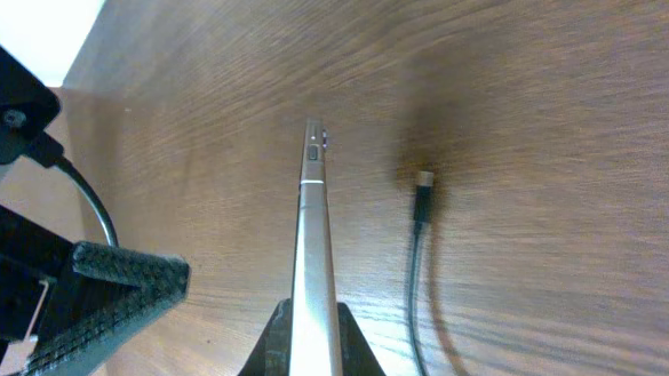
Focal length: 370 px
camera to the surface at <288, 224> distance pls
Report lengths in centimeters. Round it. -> 27
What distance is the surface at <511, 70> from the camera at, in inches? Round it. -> 6
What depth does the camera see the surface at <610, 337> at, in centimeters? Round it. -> 14
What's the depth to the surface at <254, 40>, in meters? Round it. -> 0.28
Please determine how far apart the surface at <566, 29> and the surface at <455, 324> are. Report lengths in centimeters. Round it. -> 14
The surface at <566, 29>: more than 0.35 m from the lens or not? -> No.
